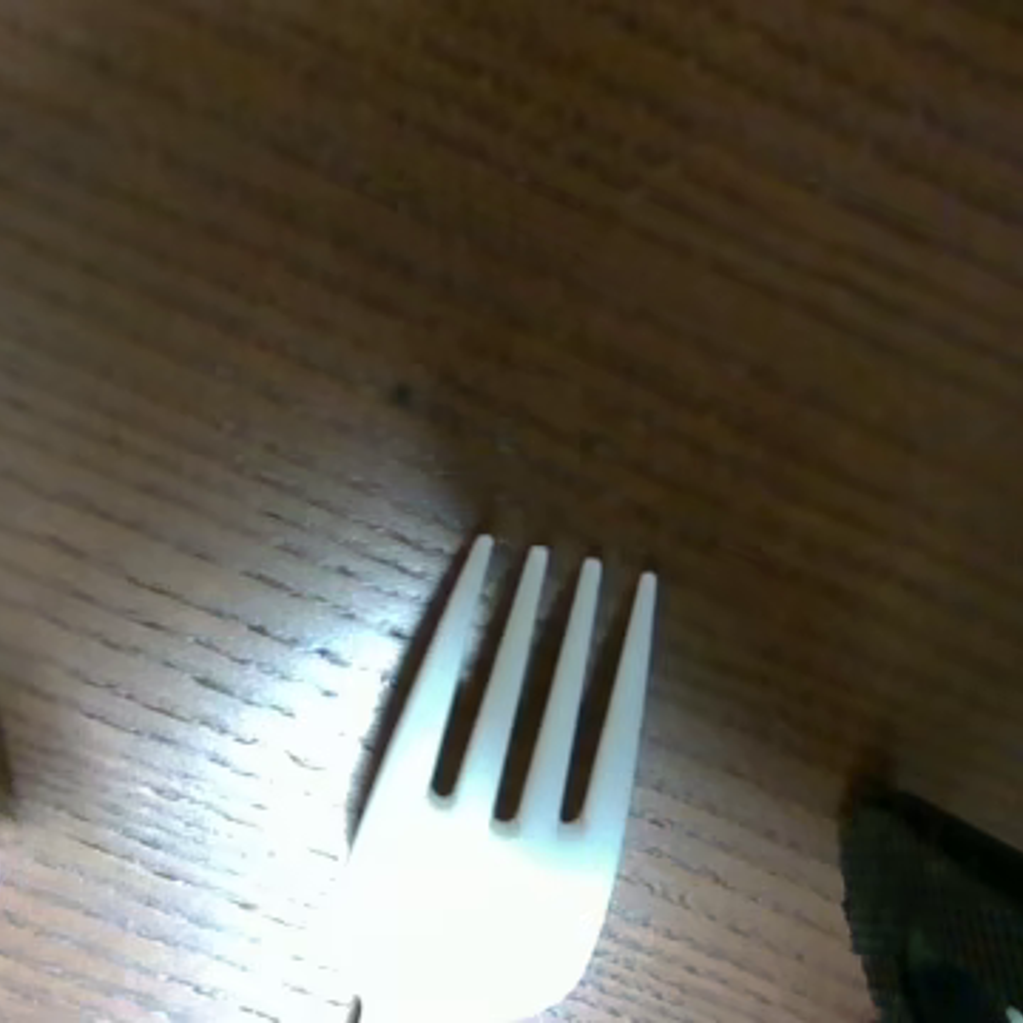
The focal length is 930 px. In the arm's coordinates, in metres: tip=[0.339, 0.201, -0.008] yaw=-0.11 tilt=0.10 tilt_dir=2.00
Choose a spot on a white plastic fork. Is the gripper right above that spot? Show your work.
White plastic fork: at (475, 896)
Spot straight below the gripper: (395, 830)
Gap right in the image ≈ 0.009 m
Gap up in the image ≈ -0.007 m
Image right, in the arm's axes = (cos(yaw), sin(yaw)) = (cos(-0.11), sin(-0.11)) = (0.994, -0.110)
Image up, in the arm's axes = (-sin(yaw), cos(yaw)) = (0.110, 0.994)
Move = gap right × image right + gap up × image up = 0.009 × (0.994, -0.110) + (-0.007) × (0.110, 0.994) = (0.008, -0.008) m
Target = tip + move = (0.339, 0.201) + (0.008, -0.008) = (0.347, 0.193) m
Length of the move = √(0.008² + (-0.008)²) = 0.011 m
Lined up (within 0.02 m)? 0.011 < 0.02, so yes
